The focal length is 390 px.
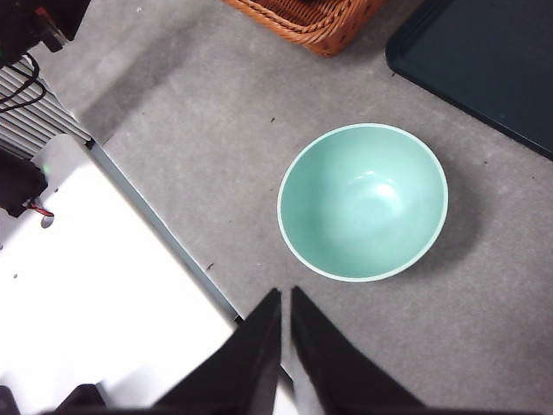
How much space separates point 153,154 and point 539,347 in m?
0.390

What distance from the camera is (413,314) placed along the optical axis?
0.290 metres

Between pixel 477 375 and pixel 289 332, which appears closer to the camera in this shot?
pixel 477 375

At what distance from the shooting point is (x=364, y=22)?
383 millimetres

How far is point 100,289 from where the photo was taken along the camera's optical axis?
1.316 feet

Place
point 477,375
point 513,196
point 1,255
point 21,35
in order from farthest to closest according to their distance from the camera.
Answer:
1. point 1,255
2. point 21,35
3. point 513,196
4. point 477,375

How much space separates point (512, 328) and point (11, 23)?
0.465m

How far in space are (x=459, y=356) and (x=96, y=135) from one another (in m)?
0.448

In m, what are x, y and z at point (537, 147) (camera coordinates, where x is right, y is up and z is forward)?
(0.195, 0.045, 0.292)

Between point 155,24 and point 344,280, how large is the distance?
430mm

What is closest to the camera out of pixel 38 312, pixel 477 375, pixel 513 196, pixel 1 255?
pixel 477 375

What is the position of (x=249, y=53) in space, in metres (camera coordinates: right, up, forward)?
(-0.030, 0.172, 0.441)

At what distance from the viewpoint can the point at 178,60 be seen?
478mm

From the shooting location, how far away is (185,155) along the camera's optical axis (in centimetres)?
42.3

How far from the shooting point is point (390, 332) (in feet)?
0.957

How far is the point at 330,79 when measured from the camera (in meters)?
0.389

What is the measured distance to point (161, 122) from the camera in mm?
453

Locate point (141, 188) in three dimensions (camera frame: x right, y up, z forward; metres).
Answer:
(-0.146, 0.021, 0.430)

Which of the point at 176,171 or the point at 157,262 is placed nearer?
the point at 157,262

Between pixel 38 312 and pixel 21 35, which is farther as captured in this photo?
pixel 38 312

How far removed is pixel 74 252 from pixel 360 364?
16.68 inches

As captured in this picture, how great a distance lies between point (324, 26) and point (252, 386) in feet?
1.067

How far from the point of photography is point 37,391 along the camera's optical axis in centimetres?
38.6
